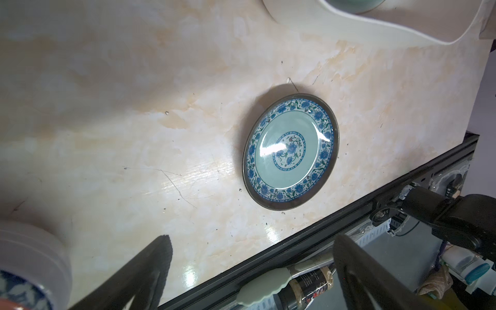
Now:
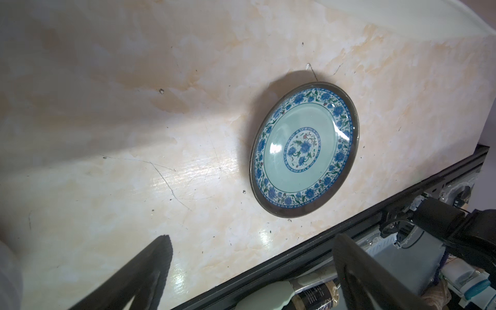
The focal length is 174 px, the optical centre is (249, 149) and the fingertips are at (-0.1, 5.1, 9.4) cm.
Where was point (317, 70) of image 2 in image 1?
[296, 83]
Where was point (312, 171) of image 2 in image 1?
[300, 169]
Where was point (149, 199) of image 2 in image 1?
[161, 200]
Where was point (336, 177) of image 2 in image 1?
[322, 173]
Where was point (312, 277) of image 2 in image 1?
[308, 263]
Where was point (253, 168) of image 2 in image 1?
[245, 170]
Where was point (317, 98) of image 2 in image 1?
[298, 106]
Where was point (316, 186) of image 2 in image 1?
[305, 182]
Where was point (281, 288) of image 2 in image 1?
[279, 274]
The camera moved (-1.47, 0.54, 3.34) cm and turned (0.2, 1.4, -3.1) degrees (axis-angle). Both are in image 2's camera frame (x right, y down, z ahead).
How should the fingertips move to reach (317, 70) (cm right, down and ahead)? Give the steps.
Match in image 1: (296, 83)
Lens distortion: small
Without the rotation = (296, 83) rotated by (-0.2, -1.4, 3.1) degrees = (295, 87)
Parallax in x = 295 - 317 = -22 px
Pixels from centre = 295 - 249 = 46 px
Depth = (focal length * move right - pixels from centre * move ahead) / parallax = (174 * (-1.47) - 46 * 3.34) / (-22) = (-255.78 - 153.64) / (-22) = -409.42 / (-22) = 18.6 cm
Right of the camera: about 7.2 cm
Down from the camera: about -7.9 cm
Offset = (right, down, depth) - fingertips = (7.2, -7.9, 18.6) - (-0.1, 5.1, 9.4) = (7.3, -13.0, 9.2) cm
Would the fingertips close on that exact spot? no
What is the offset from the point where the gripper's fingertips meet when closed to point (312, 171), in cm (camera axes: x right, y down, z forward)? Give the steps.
Match in image 1: (300, 169)
Lens distortion: small
Without the rotation = (300, 169) rotated by (-0.2, -1.4, 3.1) degrees = (294, 172)
Parallax in x = 294 - 312 = -18 px
Pixels from centre = 294 - 249 = 45 px
Depth = (focal length * move right - pixels from centre * move ahead) / parallax = (174 * (-1.47) - 45 * 3.34) / (-18) = (-255.78 - 150.3) / (-18) = -406.08 / (-18) = 22.6 cm
Right of the camera: about 8.2 cm
Down from the camera: about 2.7 cm
Offset = (right, down, depth) - fingertips = (8.2, 2.7, 22.6) - (-0.1, 5.1, 9.4) = (8.3, -2.4, 13.2) cm
Would the fingertips close on that exact spot? no
